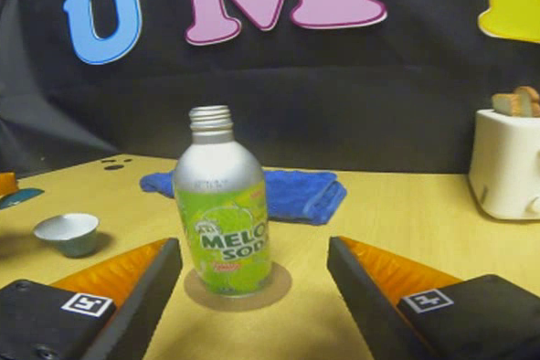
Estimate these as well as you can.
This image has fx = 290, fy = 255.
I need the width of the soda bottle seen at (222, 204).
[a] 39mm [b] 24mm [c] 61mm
c
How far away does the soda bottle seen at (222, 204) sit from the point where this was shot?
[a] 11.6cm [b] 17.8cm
b
